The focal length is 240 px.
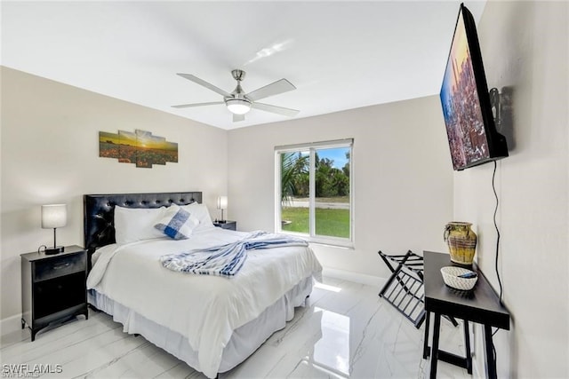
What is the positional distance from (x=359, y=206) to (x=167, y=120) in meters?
3.17

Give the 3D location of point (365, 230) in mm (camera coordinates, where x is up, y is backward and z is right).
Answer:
(-578, -3443, 1151)

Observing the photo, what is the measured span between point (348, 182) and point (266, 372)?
2639mm

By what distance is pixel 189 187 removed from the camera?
411 centimetres

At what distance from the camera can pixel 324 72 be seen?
95.8 inches

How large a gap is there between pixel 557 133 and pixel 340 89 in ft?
7.59

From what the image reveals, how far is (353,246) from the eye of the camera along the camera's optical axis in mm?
3547

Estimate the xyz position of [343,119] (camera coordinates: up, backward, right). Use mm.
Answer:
(1046, -3627, 881)

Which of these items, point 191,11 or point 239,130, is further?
point 239,130

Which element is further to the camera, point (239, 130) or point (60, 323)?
point (239, 130)

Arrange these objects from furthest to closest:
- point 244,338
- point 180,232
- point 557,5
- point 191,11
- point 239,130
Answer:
1. point 239,130
2. point 180,232
3. point 244,338
4. point 191,11
5. point 557,5

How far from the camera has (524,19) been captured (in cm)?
99

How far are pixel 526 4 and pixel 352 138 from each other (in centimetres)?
258

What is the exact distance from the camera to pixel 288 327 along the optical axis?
2.38 metres

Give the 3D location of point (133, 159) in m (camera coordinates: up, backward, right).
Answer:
(0.41, -3.32, -2.06)

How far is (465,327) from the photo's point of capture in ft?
5.64

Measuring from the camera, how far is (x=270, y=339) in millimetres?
2201

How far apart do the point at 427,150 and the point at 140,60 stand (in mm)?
3263

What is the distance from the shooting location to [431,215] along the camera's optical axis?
9.91ft

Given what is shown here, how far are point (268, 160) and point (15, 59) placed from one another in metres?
3.11

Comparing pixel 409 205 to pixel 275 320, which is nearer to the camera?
pixel 275 320

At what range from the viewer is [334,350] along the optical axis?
2066mm

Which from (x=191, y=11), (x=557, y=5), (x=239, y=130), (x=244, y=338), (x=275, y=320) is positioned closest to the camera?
(x=557, y=5)
